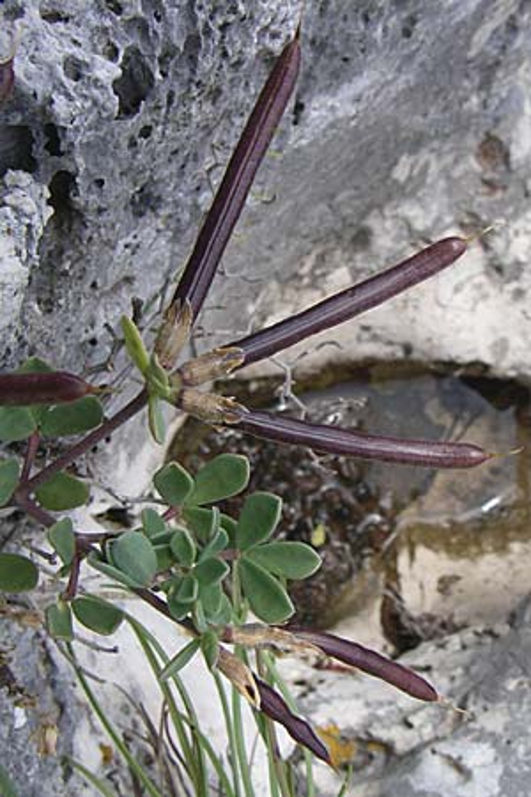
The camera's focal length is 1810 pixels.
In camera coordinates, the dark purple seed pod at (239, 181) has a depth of 21.5 cm.
